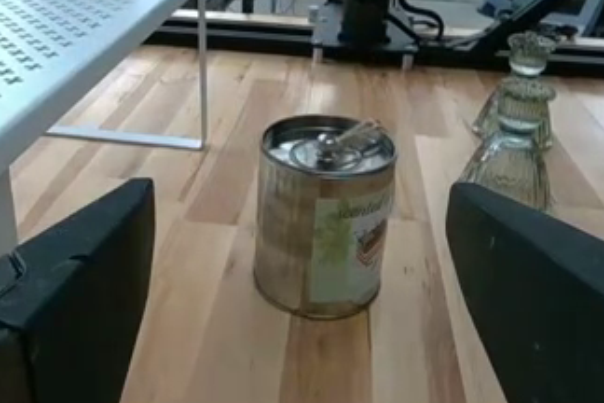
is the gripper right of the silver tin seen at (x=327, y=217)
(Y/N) N
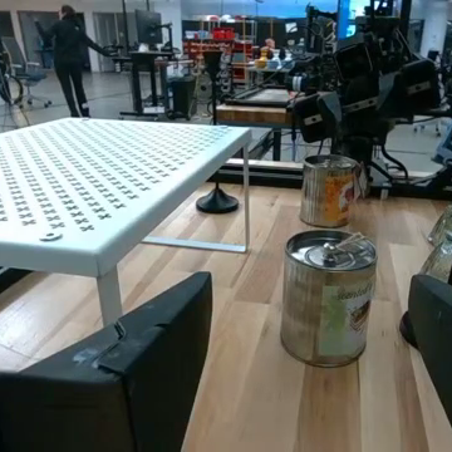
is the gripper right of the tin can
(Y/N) N
